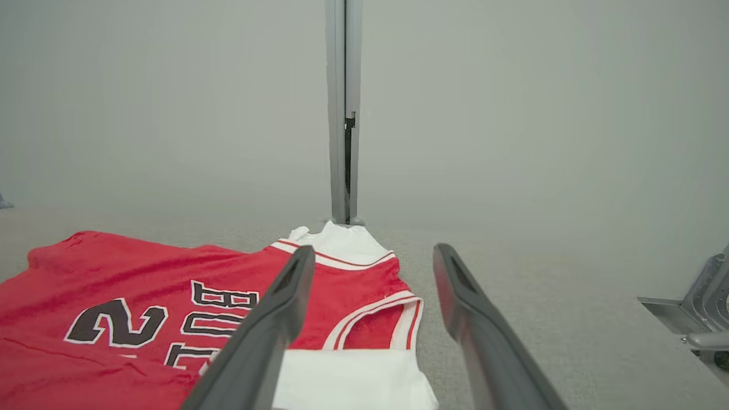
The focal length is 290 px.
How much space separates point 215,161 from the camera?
741 mm

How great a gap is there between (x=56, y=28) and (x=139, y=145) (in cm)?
29.5

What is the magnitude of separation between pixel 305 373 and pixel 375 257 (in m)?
0.177

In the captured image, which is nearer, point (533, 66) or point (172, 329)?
point (172, 329)

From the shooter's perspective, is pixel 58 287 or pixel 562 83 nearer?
pixel 58 287

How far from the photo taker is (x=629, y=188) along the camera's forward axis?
0.672 metres

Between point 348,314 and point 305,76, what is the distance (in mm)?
560

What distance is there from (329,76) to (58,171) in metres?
0.781

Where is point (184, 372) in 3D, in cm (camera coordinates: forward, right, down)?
(19.6, -12.7, 11.8)

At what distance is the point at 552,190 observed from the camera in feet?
2.281

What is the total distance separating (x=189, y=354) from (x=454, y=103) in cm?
64.2

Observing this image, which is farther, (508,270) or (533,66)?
(533,66)

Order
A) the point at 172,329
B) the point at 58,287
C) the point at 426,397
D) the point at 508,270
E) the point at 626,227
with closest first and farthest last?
the point at 426,397, the point at 172,329, the point at 58,287, the point at 508,270, the point at 626,227

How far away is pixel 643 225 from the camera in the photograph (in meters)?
0.699

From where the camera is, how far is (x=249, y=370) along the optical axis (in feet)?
0.198

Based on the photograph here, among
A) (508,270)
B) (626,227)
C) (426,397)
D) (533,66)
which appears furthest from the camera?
(626,227)

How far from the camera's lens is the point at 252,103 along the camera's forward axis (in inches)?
26.99

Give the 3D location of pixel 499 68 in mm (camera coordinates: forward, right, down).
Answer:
(619, 278, -281)

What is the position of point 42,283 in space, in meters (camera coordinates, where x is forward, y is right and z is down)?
(0.277, -0.321, 0.077)

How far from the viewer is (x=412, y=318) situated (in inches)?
10.27

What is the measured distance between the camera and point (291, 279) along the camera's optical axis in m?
0.089

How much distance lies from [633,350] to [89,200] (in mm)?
1170

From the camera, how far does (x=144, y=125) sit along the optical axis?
0.720m
